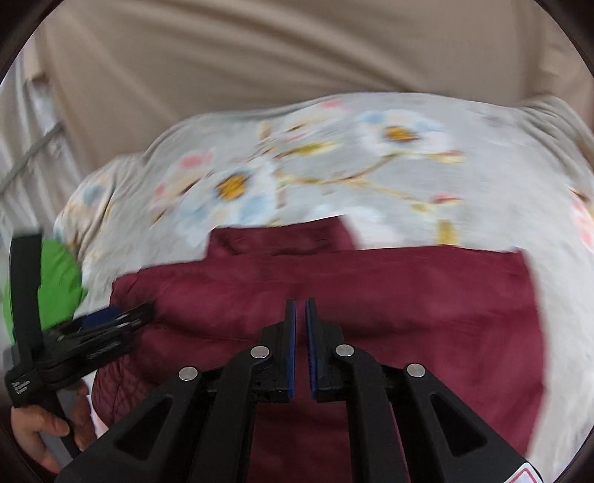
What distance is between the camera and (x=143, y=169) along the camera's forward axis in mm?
529

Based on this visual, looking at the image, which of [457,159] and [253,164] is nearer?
[457,159]

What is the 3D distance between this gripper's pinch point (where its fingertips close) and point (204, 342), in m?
0.093

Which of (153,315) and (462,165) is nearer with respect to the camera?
(153,315)

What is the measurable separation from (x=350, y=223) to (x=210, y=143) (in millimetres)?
420

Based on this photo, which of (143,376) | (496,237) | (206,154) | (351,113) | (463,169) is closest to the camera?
(143,376)

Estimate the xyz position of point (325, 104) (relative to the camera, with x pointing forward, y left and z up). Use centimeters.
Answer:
(42.2, -5.8, 31.1)

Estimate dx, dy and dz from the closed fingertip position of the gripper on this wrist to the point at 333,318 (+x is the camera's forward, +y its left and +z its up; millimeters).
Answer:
(22, -23, -11)

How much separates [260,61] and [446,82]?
0.419 m

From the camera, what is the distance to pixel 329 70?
0.381 metres

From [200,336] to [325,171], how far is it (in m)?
0.281

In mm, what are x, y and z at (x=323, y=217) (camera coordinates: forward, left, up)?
(299, -34, 42)

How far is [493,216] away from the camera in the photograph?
217mm

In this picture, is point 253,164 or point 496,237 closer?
point 496,237

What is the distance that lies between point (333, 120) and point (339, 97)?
0.342 ft

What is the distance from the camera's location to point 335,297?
0.517ft

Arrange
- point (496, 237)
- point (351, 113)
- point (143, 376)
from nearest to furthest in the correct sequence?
point (143, 376)
point (496, 237)
point (351, 113)

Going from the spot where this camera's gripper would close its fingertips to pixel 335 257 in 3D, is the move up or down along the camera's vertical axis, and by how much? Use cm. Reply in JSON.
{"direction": "up", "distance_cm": 3.0}

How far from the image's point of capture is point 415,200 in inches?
10.53

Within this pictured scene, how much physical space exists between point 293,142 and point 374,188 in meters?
0.179

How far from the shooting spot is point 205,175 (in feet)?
1.449

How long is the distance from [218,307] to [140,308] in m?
0.083

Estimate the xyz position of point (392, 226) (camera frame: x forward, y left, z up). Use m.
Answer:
(0.259, -0.113, 0.027)

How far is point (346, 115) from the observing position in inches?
14.72

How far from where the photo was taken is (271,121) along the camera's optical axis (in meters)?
0.488

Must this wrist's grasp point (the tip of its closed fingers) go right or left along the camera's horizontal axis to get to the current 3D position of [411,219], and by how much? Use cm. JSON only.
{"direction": "right", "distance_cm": 13.7}

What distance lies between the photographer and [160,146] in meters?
0.516
